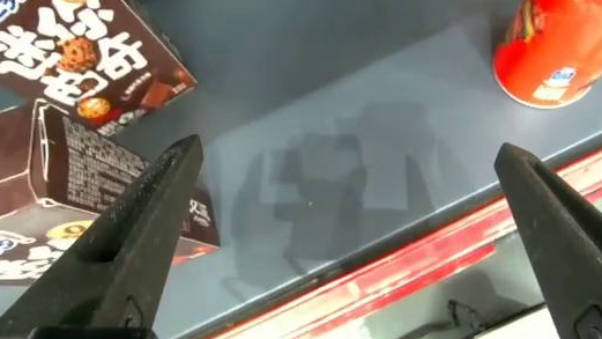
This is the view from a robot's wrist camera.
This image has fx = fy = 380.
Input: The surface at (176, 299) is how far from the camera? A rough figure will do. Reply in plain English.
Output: That's 0.27 metres.
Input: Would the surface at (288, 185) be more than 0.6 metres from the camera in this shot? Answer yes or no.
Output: No
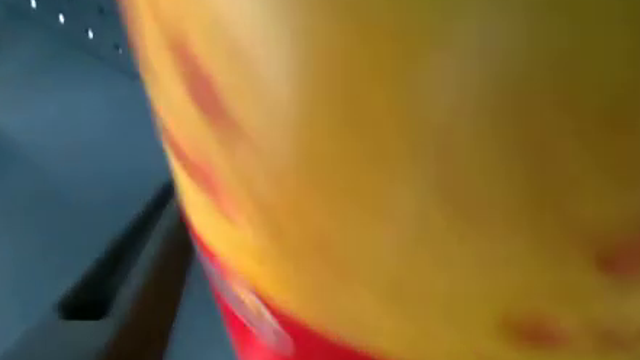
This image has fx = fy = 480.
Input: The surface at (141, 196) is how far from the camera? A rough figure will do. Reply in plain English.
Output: That's 0.28 metres.
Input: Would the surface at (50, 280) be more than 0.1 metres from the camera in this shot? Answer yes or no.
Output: Yes
